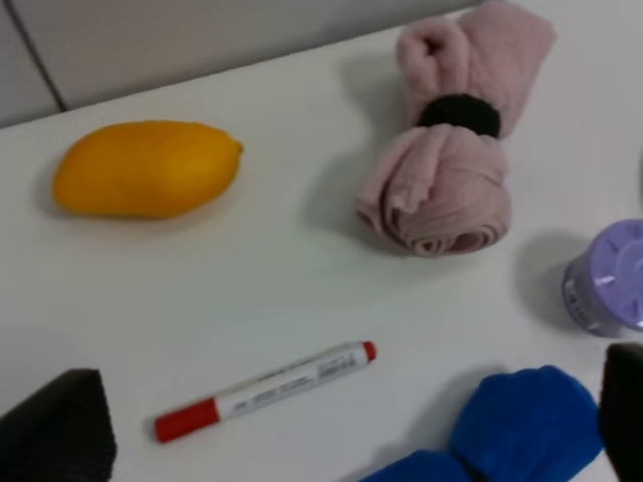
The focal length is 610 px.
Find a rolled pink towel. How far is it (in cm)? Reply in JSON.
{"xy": [452, 171], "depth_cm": 35.2}
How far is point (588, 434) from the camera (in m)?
0.336
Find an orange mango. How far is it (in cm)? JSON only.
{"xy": [146, 167], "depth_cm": 35.6}
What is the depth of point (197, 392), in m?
0.351
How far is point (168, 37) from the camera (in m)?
0.421
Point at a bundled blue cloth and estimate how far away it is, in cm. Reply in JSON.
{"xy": [522, 427], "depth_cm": 33.4}
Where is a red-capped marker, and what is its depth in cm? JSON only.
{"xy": [266, 390], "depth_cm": 34.7}
